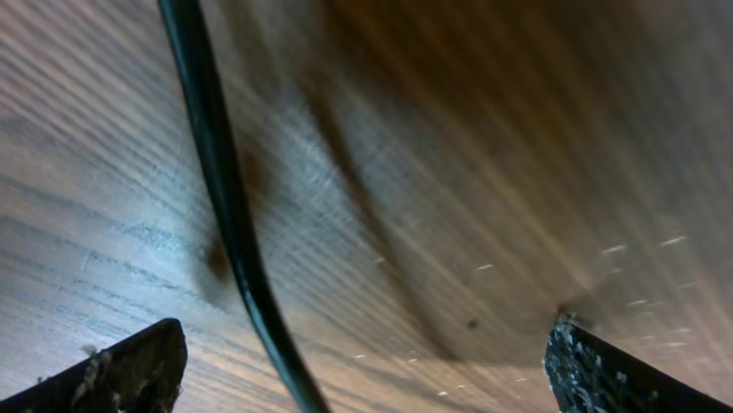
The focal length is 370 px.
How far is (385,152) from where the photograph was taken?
7.1cm

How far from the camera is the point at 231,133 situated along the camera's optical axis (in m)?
0.071

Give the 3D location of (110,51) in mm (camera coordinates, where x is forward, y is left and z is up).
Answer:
(64, 44, 27)

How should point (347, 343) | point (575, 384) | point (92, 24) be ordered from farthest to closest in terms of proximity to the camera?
point (347, 343) → point (575, 384) → point (92, 24)

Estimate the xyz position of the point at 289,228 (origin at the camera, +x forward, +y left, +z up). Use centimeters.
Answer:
(8.4, 1.8, -0.5)

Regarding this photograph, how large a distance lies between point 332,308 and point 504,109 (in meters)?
0.065

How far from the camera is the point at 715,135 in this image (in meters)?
0.063

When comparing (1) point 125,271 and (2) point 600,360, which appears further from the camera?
(1) point 125,271

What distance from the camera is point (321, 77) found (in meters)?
0.063

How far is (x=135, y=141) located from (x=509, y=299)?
9.1 centimetres

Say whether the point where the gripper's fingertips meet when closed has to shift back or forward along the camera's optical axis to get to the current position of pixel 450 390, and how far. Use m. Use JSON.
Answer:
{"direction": "forward", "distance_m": 0.024}

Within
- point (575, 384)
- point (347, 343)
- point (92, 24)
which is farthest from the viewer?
point (347, 343)

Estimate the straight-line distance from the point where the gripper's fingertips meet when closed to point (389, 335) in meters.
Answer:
0.012

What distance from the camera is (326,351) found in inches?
4.41

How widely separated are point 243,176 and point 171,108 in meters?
0.018

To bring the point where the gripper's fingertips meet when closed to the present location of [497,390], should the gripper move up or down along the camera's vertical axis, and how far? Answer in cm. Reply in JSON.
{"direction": "down", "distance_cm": 2.4}

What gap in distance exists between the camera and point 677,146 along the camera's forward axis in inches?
2.56

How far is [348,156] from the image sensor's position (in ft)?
0.235

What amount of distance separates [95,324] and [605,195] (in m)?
0.143

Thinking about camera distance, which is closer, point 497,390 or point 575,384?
point 575,384

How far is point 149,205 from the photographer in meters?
0.084

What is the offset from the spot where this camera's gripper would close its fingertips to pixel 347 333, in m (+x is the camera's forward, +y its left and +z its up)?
(0.010, 0.005, -0.002)

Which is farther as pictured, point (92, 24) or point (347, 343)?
point (347, 343)

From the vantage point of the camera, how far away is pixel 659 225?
7.5 cm

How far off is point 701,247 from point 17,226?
158mm

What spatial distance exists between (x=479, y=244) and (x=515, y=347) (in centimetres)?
4.0

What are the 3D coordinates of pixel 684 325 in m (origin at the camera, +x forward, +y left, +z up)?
(0.092, -0.079, -0.029)
